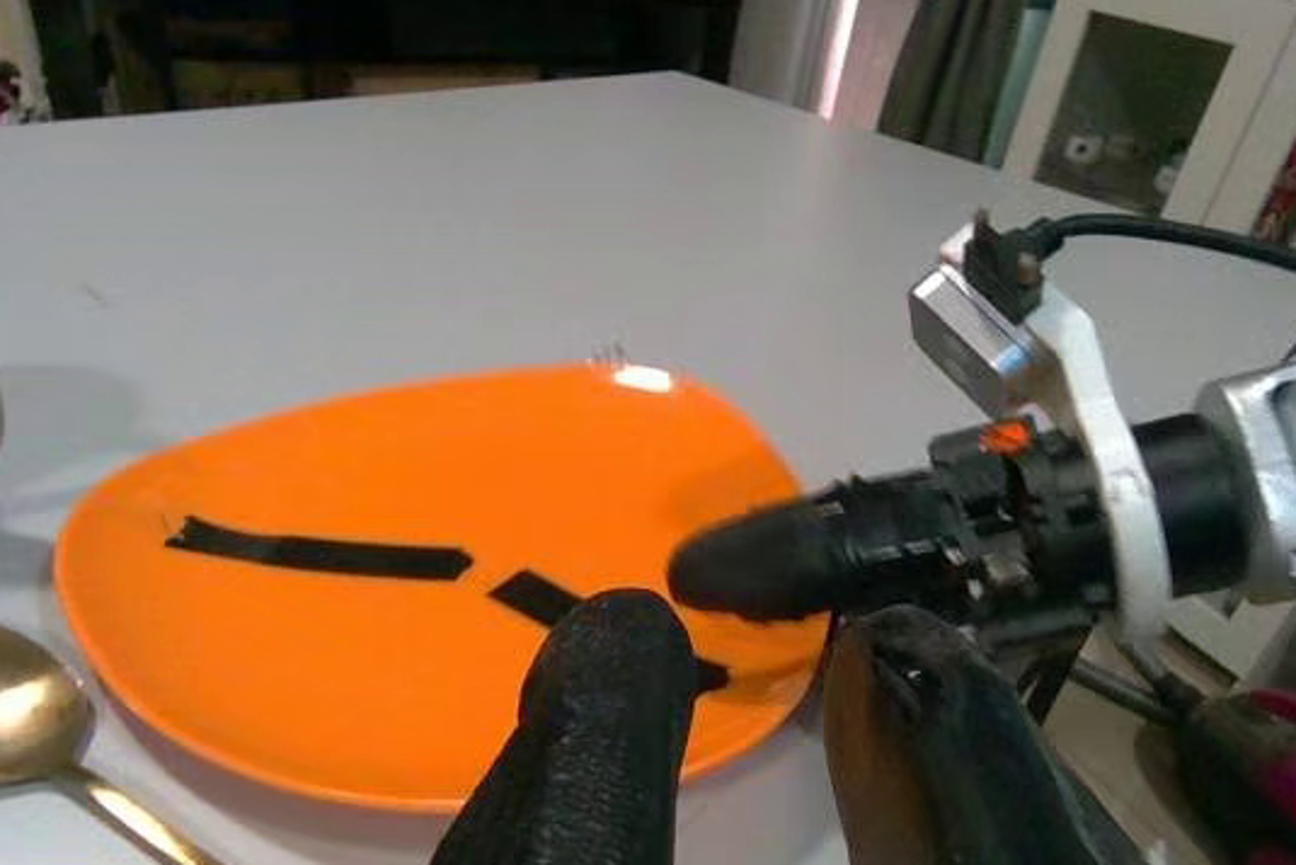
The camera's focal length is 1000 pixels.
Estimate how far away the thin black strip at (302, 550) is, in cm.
30.6
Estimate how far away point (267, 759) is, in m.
0.234
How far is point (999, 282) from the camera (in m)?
0.253
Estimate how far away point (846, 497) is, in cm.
25.8
